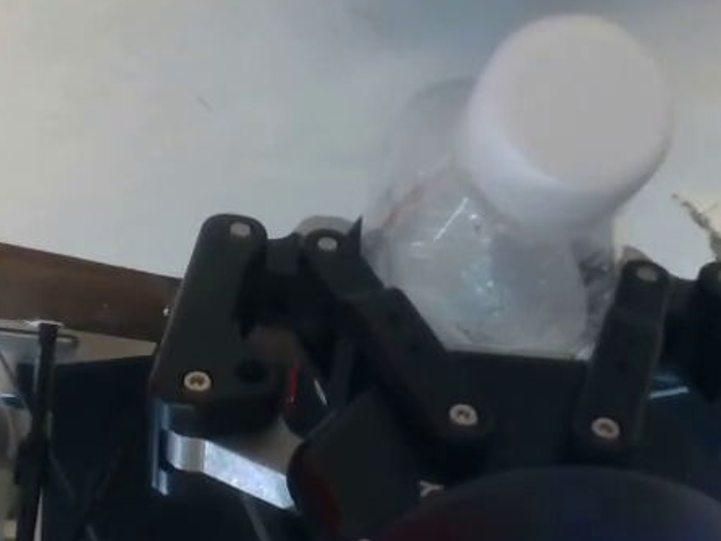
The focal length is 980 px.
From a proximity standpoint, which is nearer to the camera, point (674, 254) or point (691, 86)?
point (691, 86)

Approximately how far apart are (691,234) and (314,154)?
0.706 ft

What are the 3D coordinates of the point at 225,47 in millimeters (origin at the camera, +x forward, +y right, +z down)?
(326, -44, -72)

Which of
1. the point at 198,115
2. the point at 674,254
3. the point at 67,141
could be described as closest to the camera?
the point at 198,115

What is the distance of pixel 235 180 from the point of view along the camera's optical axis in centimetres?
46.8

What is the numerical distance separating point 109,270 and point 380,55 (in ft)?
1.953

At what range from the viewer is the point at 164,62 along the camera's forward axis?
1.116 feet

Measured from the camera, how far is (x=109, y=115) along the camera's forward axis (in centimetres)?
39.3

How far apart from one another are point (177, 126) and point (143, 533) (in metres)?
1.466

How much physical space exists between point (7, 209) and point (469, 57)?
1.046 ft

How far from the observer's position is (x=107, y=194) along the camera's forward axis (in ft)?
1.655

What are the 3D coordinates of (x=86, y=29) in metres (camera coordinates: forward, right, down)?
(0.319, -0.087, -0.076)

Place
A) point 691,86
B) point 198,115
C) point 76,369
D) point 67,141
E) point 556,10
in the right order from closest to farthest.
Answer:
1. point 556,10
2. point 691,86
3. point 198,115
4. point 67,141
5. point 76,369

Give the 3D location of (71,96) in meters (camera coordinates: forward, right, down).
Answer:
(0.376, -0.109, -0.065)

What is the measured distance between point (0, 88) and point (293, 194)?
15.4 cm

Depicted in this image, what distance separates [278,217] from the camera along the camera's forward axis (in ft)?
1.736

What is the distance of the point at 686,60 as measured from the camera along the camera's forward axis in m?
0.320

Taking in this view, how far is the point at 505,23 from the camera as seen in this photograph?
11.81 inches

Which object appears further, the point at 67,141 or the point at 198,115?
the point at 67,141

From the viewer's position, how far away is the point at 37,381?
4.043 ft

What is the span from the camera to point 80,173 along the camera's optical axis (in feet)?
1.540

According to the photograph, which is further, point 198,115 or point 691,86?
point 198,115

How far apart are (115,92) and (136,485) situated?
1481 millimetres
